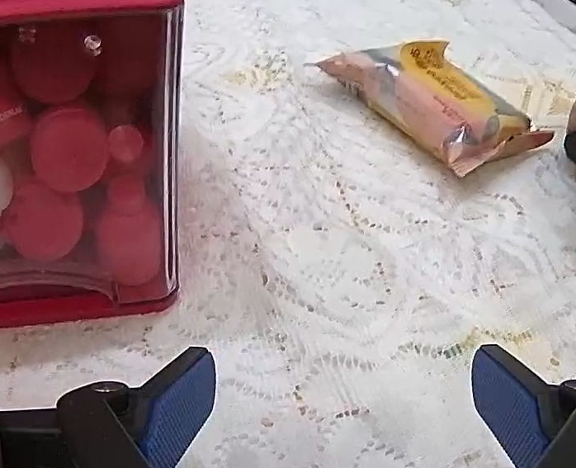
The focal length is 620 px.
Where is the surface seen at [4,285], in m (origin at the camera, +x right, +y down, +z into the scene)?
(-0.095, 0.017, 0.193)

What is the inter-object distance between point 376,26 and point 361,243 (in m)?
0.26

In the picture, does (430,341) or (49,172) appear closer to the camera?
(49,172)

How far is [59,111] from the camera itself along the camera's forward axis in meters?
0.17

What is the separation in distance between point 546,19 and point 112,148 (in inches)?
20.00

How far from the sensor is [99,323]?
20.6 centimetres

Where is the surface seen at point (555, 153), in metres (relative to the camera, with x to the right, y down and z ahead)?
(0.151, -0.045, 0.328)

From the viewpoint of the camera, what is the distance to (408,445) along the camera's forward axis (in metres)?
0.18

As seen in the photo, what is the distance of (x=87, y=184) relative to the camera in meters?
0.18

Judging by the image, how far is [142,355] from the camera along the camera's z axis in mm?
194

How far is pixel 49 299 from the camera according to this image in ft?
0.67

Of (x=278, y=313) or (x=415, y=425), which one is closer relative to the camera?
(x=415, y=425)

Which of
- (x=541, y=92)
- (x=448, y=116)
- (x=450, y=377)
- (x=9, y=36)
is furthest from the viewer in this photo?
(x=541, y=92)

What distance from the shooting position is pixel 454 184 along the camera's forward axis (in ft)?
0.95

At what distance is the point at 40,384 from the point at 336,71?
0.24 m

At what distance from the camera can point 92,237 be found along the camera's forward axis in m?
0.19

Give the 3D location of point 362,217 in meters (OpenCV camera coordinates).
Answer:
(0.032, -0.007, 0.264)

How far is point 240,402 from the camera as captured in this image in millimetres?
183

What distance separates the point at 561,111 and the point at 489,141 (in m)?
0.11

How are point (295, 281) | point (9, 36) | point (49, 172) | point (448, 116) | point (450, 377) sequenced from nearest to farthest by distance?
point (9, 36)
point (49, 172)
point (450, 377)
point (295, 281)
point (448, 116)

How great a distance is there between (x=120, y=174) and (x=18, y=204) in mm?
34

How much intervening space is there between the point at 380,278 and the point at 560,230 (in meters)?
0.10

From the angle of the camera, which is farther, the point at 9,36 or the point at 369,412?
the point at 369,412
